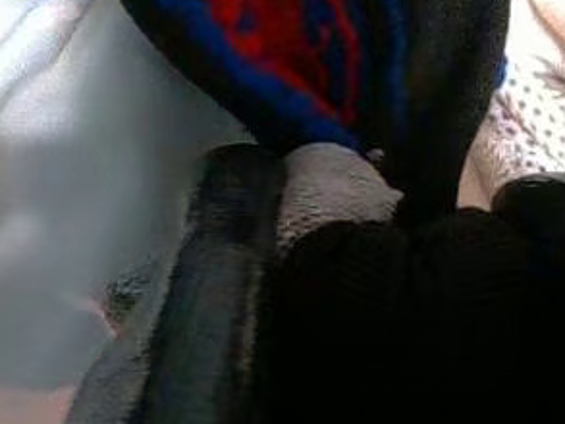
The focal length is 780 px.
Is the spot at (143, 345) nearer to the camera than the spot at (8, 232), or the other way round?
the spot at (143, 345)
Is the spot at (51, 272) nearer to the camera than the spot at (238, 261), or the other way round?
the spot at (238, 261)
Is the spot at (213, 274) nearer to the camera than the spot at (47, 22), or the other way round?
the spot at (213, 274)
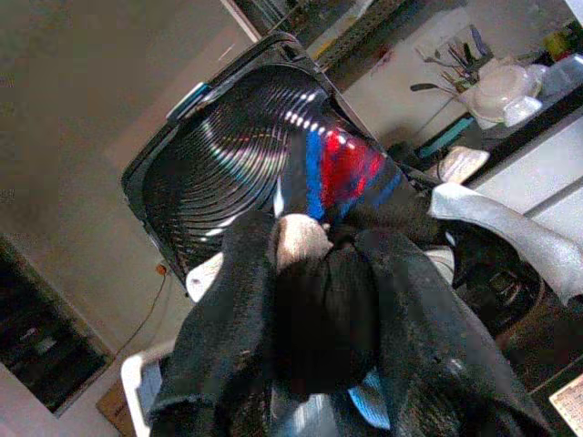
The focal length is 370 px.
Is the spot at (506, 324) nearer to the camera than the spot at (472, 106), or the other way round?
the spot at (506, 324)
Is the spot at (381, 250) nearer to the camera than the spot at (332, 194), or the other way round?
the spot at (381, 250)
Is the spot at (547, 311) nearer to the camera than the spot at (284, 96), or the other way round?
the spot at (547, 311)
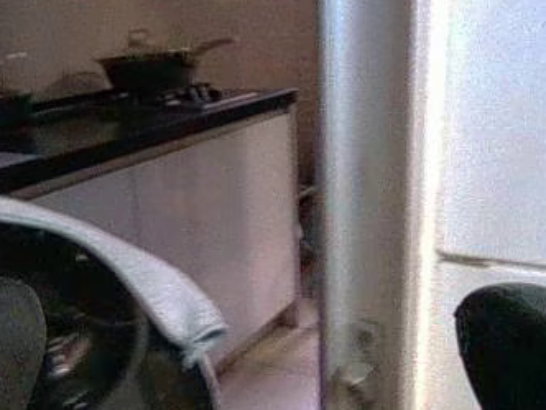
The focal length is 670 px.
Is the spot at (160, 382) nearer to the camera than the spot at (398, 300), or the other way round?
the spot at (160, 382)
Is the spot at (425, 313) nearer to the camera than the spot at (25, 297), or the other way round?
the spot at (25, 297)
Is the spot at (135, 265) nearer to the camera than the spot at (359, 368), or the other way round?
the spot at (135, 265)
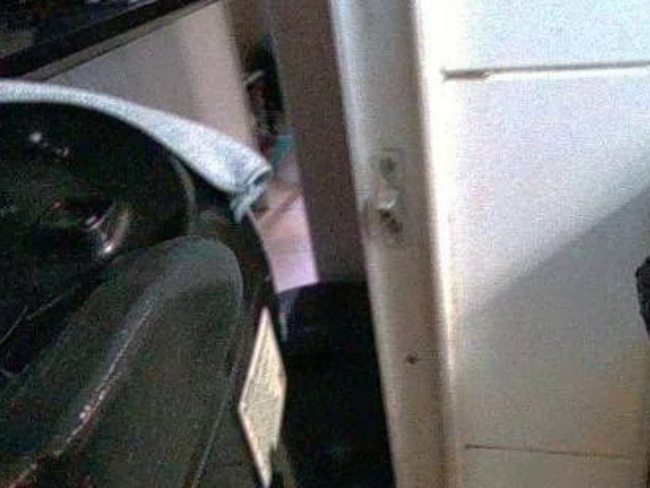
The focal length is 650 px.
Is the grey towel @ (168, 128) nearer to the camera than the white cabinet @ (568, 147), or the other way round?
the grey towel
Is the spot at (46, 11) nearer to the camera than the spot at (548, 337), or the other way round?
the spot at (548, 337)
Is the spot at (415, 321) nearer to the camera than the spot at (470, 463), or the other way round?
the spot at (415, 321)
